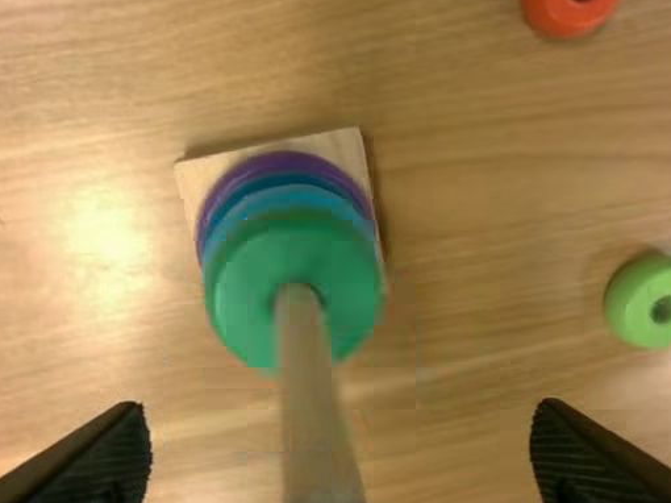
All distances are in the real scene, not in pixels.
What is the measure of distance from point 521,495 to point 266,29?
324 mm

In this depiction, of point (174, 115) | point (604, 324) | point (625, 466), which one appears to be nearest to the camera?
point (625, 466)

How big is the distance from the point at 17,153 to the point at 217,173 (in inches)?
3.64

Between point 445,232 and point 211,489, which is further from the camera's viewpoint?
point 211,489

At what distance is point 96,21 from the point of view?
0.713 ft

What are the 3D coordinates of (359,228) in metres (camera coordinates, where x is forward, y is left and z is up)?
(0.176, -0.008, 0.008)

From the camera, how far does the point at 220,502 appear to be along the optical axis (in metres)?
0.308

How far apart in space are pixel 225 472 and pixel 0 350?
0.456ft

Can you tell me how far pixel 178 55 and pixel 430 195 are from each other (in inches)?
5.33

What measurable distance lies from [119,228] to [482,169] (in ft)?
0.595

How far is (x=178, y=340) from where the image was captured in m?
0.270

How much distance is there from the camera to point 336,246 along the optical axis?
160 millimetres

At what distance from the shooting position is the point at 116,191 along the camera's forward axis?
24.1 centimetres

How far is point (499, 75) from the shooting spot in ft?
0.808

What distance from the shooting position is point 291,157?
21.4 centimetres

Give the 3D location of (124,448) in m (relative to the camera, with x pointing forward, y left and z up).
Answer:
(0.073, 0.030, -0.028)

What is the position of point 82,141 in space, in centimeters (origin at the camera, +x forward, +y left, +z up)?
(23.2, 11.4, 5.0)

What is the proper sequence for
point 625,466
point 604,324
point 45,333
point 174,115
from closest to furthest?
point 625,466 → point 174,115 → point 45,333 → point 604,324

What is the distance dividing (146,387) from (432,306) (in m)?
0.162

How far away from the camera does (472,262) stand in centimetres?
27.8

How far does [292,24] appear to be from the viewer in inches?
8.96

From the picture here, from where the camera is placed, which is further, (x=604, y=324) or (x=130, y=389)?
(x=604, y=324)
